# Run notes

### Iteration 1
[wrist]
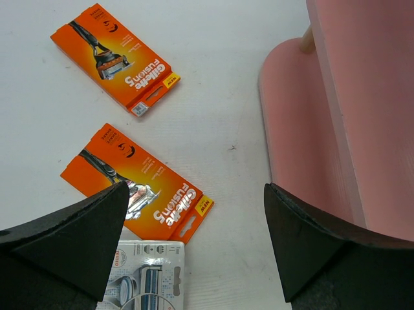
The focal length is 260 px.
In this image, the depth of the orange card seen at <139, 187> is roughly 35 centimeters.

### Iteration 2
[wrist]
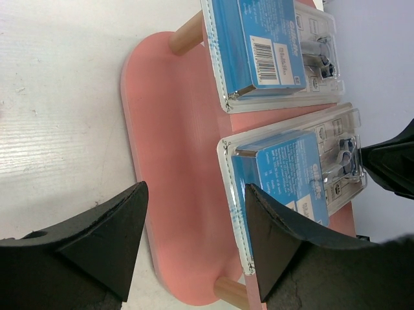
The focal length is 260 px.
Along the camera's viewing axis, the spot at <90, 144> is 31 centimeters out.

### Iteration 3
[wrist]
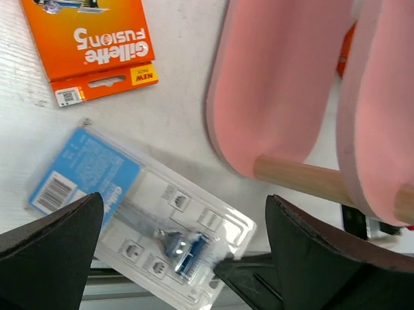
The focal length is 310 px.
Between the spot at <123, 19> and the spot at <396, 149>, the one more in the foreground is the spot at <396, 149>.
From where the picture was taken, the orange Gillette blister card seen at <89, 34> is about 26 centimeters away.
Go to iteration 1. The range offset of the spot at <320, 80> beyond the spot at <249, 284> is 6 centimeters.
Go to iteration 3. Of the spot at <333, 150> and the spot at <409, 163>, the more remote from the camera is the spot at <333, 150>.
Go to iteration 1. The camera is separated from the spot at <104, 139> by 36 centimeters.
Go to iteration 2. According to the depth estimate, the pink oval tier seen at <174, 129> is 35 centimeters from the camera.
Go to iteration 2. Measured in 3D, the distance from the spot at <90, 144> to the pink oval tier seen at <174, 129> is 11 centimeters.
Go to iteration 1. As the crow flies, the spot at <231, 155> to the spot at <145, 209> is 15 centimeters.
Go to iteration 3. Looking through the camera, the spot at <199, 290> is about 27 centimeters away.
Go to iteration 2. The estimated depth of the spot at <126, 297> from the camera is 11 centimeters.
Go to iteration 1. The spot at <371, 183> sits 20 centimeters from the camera.
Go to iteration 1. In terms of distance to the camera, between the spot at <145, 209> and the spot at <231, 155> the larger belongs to the spot at <231, 155>.
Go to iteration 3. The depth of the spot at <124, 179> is 25 centimeters.
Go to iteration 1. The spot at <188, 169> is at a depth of 39 centimeters.
